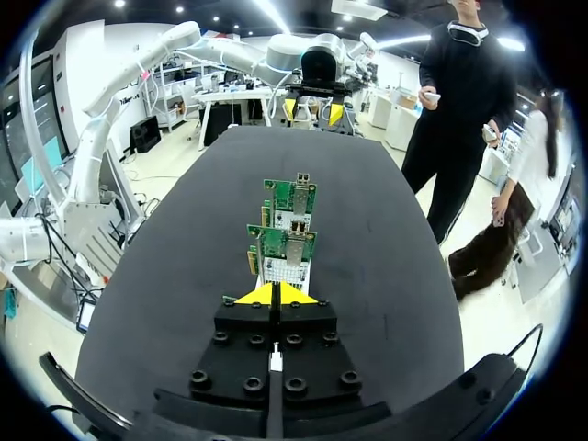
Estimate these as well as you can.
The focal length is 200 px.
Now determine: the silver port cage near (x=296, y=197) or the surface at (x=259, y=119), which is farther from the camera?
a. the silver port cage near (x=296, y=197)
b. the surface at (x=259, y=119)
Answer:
b
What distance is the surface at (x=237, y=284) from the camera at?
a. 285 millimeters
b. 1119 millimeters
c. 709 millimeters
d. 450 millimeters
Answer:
a
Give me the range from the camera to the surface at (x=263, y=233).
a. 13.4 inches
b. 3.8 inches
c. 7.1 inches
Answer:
c
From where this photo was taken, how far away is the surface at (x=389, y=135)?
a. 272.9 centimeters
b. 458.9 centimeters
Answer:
a
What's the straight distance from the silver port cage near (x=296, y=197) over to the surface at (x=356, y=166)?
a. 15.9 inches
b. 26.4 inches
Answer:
a
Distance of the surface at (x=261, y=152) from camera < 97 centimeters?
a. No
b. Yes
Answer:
b
